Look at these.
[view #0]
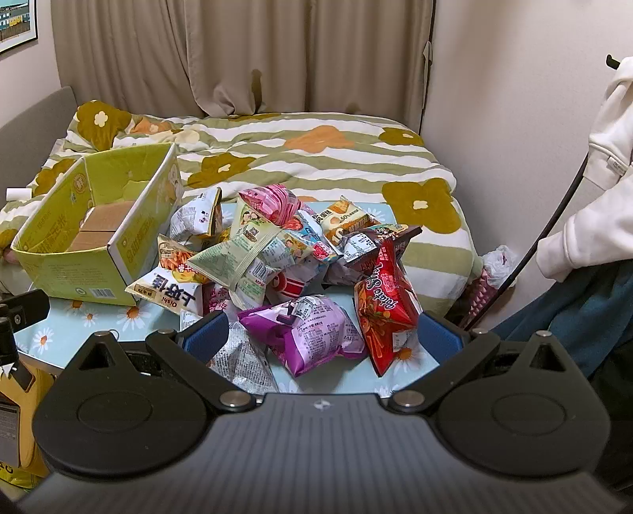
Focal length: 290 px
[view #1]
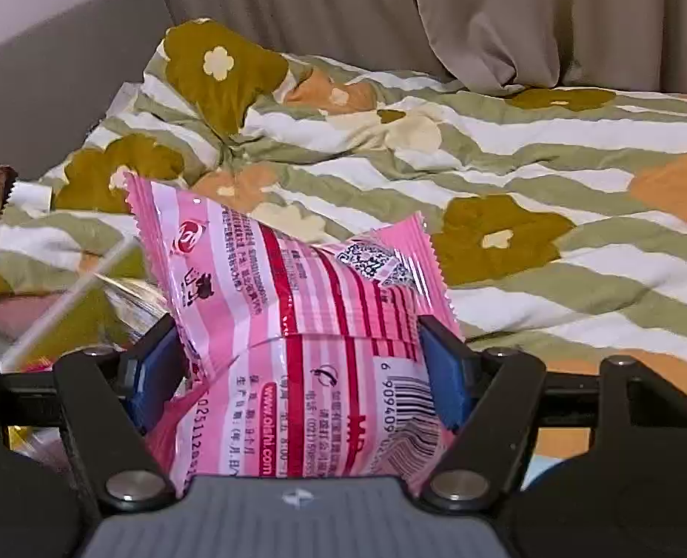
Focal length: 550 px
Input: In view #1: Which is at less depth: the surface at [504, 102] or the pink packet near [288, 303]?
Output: the pink packet near [288, 303]
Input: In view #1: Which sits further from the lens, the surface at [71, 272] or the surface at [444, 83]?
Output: The surface at [444, 83] lies farther out.
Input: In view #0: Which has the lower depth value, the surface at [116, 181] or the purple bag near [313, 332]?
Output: The purple bag near [313, 332] sits closer.
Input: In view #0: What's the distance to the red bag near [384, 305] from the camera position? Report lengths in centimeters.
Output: It's roughly 29.0 cm from the lens.
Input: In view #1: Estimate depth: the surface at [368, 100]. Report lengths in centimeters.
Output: It's 125.4 cm away.
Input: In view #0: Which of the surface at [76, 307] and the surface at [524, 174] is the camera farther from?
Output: The more distant is the surface at [524, 174].
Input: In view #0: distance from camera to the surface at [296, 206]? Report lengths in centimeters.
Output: Its depth is about 50.7 cm.
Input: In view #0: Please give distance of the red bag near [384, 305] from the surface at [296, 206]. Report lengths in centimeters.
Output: Somewhere around 27.5 cm.
